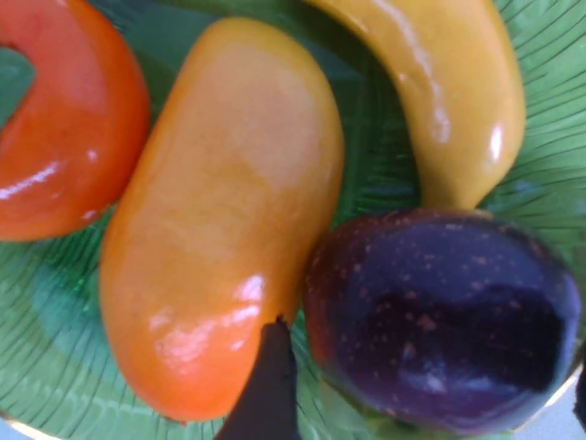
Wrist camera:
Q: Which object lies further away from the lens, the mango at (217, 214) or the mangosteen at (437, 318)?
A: the mango
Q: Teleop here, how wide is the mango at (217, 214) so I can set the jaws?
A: 51mm
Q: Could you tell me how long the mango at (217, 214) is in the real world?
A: 104mm
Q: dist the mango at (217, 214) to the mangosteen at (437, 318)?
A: 57mm
